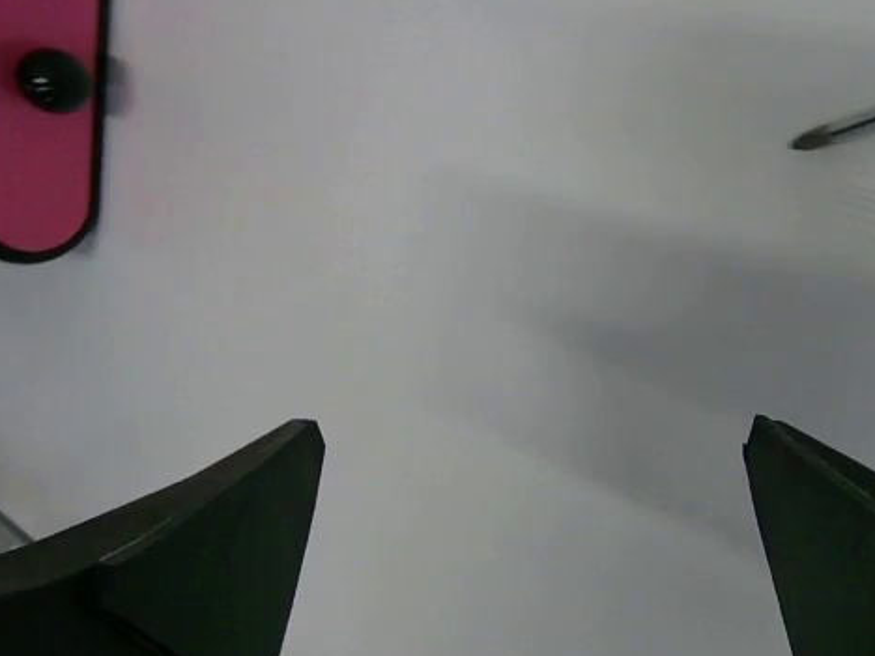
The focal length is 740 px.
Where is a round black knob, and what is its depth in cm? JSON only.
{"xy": [53, 79], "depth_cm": 34.1}
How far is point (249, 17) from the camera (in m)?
0.319
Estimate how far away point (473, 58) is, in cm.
26.2
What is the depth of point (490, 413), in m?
0.284
